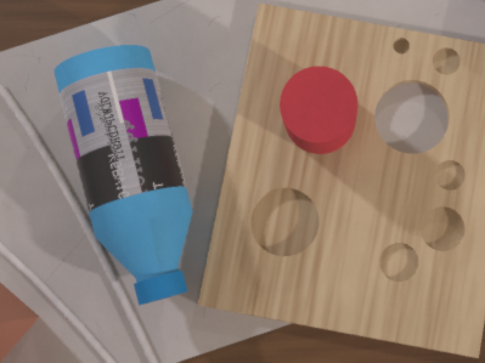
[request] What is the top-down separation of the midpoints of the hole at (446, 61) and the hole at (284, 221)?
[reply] 14.7 cm.
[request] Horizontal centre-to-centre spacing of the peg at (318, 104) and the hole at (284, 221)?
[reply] 7.0 cm.
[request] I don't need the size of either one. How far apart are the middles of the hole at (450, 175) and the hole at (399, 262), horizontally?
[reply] 6.4 cm.
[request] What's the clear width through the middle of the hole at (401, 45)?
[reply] 1.1 cm.
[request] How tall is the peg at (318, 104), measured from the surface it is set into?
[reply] 5.0 cm.
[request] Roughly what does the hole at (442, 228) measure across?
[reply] 2.8 cm.
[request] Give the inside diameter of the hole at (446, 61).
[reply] 1.8 cm.
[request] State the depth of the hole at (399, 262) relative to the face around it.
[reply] 0.4 cm.
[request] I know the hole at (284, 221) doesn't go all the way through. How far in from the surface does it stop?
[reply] 0.7 cm.
